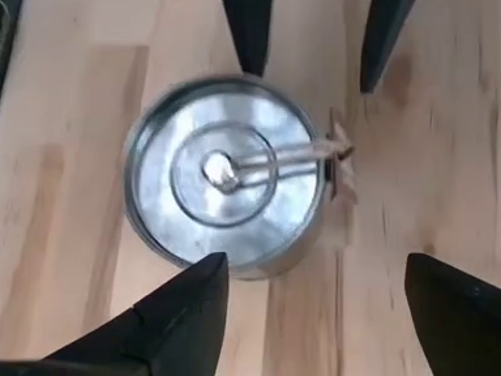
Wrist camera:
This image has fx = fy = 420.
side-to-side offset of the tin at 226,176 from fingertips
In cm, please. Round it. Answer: 3 cm to the left
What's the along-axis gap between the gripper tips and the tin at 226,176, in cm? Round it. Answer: 5 cm
